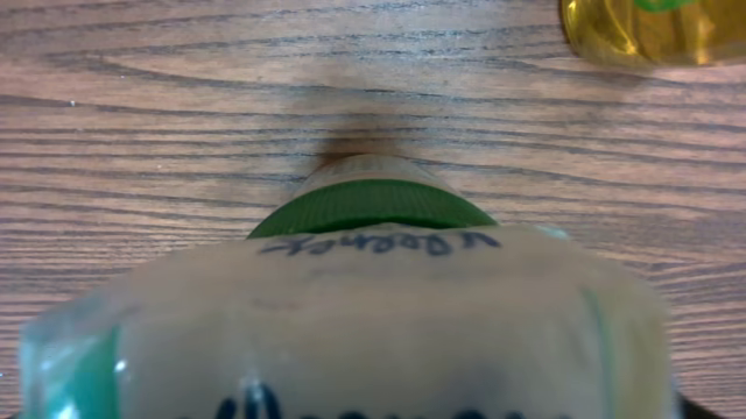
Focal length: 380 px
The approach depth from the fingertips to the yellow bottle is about 1.6 inches.
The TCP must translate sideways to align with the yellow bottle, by 2.7 inches to the right.
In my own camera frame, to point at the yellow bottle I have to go up.
